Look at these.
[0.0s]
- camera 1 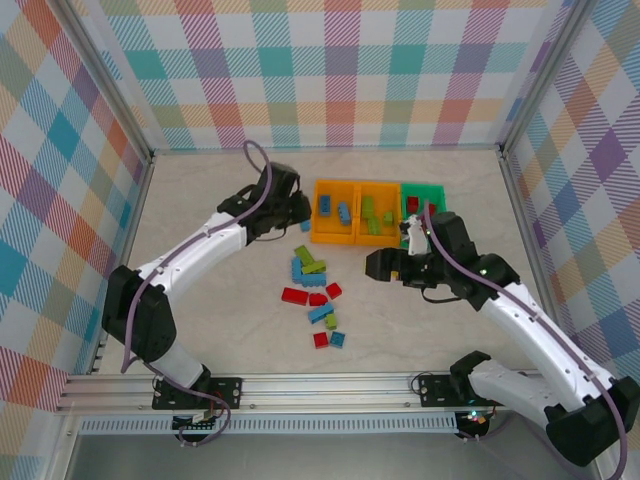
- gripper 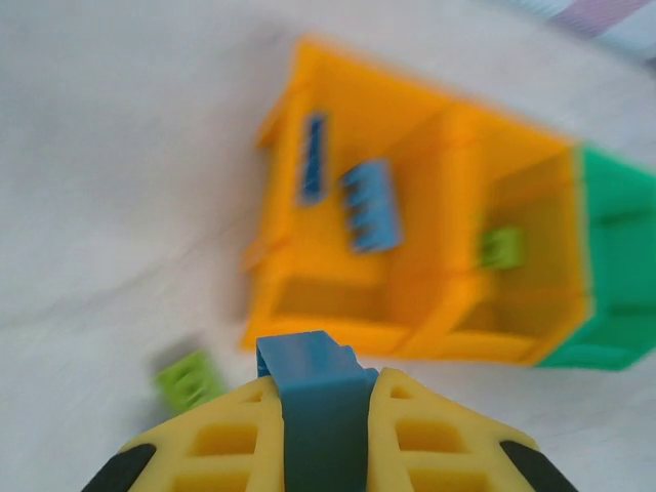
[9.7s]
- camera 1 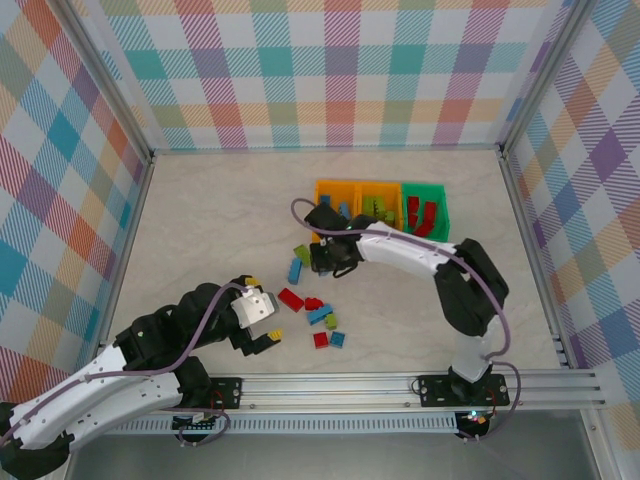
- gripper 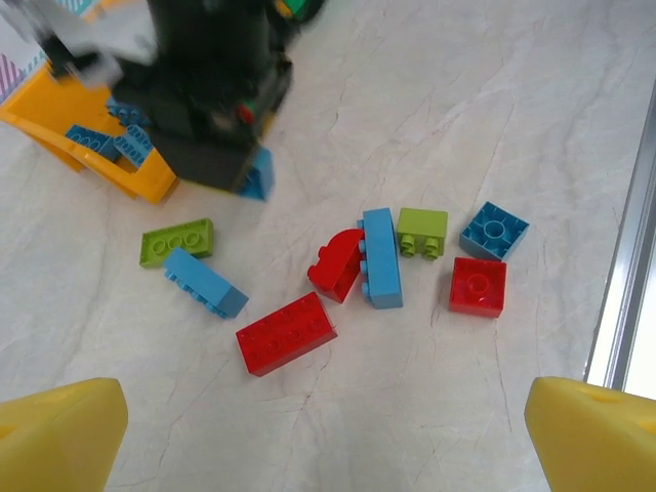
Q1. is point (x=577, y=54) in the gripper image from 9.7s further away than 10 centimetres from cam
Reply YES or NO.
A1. YES.

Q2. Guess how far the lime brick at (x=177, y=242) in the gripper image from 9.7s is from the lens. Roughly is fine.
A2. The depth at the lime brick at (x=177, y=242) in the gripper image from 9.7s is 34 centimetres.

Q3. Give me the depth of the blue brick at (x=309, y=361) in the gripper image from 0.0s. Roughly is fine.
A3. Seen from the camera, the blue brick at (x=309, y=361) in the gripper image from 0.0s lies at a depth of 9 centimetres.

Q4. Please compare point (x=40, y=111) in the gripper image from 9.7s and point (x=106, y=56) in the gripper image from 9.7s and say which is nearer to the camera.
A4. Of the two, point (x=40, y=111) in the gripper image from 9.7s and point (x=106, y=56) in the gripper image from 9.7s, the one nearest the camera is point (x=106, y=56) in the gripper image from 9.7s.

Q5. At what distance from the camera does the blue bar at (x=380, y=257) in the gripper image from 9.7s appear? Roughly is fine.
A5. Seen from the camera, the blue bar at (x=380, y=257) in the gripper image from 9.7s lies at a depth of 27 centimetres.

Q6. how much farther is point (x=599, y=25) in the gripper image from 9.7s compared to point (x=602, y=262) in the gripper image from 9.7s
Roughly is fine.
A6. Depth-wise, point (x=599, y=25) in the gripper image from 9.7s exceeds point (x=602, y=262) in the gripper image from 9.7s by 8 centimetres.

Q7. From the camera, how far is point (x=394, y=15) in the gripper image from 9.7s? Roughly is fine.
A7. The distance from the camera to point (x=394, y=15) in the gripper image from 9.7s comes out to 41 centimetres.

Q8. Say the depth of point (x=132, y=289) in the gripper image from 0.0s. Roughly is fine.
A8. Seen from the camera, point (x=132, y=289) in the gripper image from 0.0s lies at a depth of 24 centimetres.

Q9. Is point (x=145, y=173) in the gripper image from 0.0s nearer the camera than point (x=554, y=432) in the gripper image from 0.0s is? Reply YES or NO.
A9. YES.

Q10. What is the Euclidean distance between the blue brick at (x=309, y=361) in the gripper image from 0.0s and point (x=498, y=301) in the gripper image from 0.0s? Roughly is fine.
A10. The blue brick at (x=309, y=361) in the gripper image from 0.0s and point (x=498, y=301) in the gripper image from 0.0s sit about 31 centimetres from each other.

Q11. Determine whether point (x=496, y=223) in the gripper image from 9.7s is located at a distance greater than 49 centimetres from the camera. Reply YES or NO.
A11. NO.

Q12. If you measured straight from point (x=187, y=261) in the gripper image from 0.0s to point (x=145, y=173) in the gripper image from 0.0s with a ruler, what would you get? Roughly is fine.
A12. Going straight from point (x=187, y=261) in the gripper image from 0.0s to point (x=145, y=173) in the gripper image from 0.0s covers 6 centimetres.

